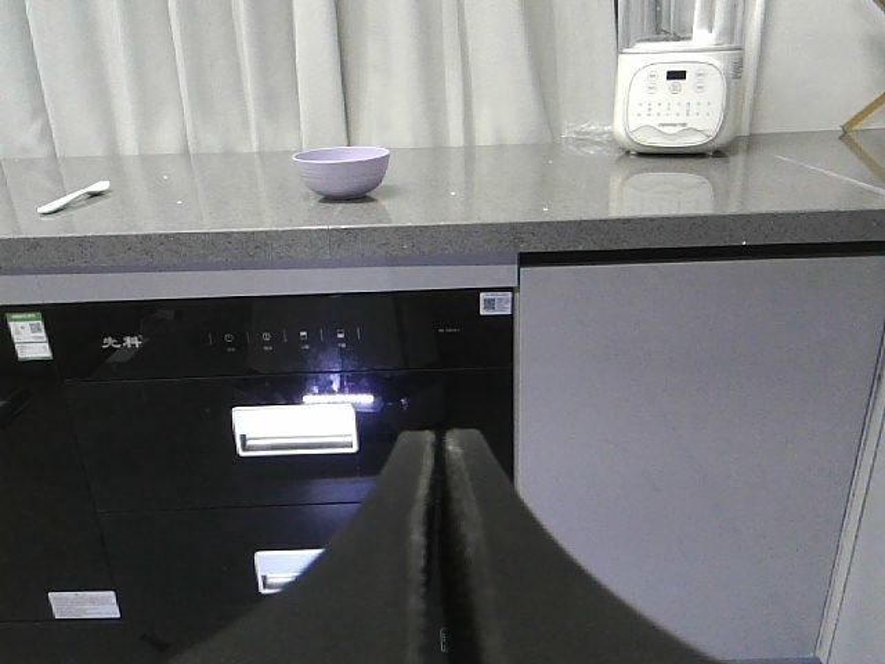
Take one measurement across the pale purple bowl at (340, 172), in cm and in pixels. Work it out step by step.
True size ≈ 11.1 cm
Edges: (300, 172), (385, 172)
Apparent size = 385 - 300 = 85 px
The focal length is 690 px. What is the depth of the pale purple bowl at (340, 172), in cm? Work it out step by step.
Depth = focal length × true size / apparent size = 690 × 11.1 / 85 = 90.1 cm
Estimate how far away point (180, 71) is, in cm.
135.3
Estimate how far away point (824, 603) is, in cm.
103.2
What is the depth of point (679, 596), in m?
1.033
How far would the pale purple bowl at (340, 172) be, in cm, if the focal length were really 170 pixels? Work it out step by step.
Depth = focal length × true size / apparent size = 170 × 11.1 / 85 = 22.2 cm
